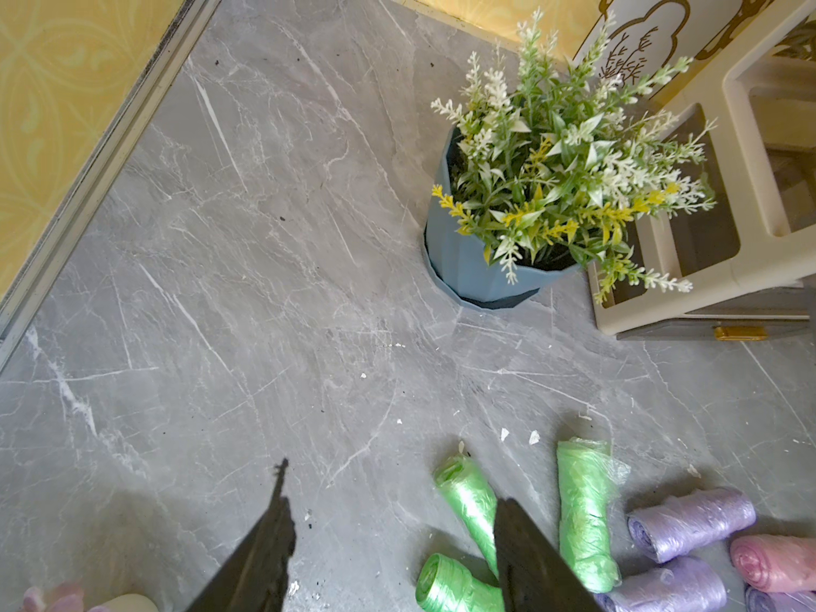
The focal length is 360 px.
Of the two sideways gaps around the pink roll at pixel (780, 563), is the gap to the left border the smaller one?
no

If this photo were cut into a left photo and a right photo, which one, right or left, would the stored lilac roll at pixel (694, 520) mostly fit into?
right

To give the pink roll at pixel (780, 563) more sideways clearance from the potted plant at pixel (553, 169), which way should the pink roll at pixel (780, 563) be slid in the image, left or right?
right

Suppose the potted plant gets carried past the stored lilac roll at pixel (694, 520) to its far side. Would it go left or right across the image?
right

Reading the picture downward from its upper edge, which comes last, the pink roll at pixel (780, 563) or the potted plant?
the pink roll

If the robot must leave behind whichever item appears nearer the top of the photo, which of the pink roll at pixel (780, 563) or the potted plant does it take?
the pink roll

